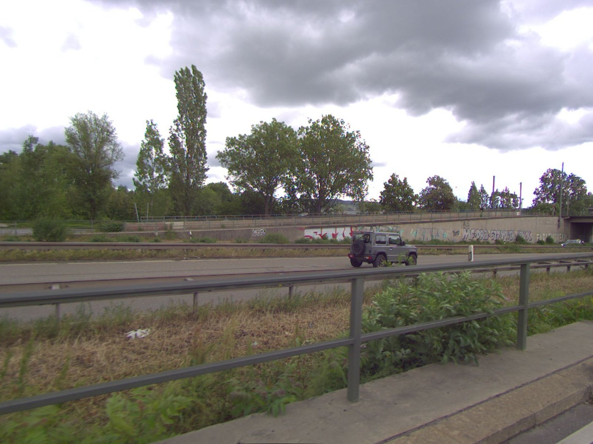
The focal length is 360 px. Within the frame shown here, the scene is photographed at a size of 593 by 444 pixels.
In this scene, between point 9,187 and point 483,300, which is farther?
point 9,187

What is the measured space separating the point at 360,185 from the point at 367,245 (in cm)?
3771

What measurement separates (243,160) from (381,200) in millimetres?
31574

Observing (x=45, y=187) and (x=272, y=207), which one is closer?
(x=45, y=187)

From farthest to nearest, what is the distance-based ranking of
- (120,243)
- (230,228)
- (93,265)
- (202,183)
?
1. (202,183)
2. (230,228)
3. (120,243)
4. (93,265)

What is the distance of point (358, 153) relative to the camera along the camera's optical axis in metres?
52.9

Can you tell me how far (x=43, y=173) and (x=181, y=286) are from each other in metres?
40.8

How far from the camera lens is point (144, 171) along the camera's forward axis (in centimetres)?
4781

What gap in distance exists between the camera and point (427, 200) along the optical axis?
75643 millimetres

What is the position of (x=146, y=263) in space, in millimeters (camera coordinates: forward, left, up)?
(14158, 5917, -1598)

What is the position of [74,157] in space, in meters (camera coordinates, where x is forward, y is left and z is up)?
(38.54, 24.06, 6.75)

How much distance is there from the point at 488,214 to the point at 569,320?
222 feet

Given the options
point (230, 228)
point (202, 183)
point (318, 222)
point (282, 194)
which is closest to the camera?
point (230, 228)

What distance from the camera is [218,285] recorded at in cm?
662

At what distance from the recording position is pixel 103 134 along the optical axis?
40.2 metres

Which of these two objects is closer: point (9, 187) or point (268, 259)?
point (268, 259)

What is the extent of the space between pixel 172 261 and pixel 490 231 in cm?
6537

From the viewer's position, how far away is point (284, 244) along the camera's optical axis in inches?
862

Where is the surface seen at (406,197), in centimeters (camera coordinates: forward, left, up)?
(6502, -1930, 411)

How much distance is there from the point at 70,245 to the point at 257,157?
38.5 meters

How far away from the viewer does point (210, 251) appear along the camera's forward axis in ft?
61.0

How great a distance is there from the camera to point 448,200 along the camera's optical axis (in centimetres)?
7433

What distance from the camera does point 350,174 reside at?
51022 millimetres
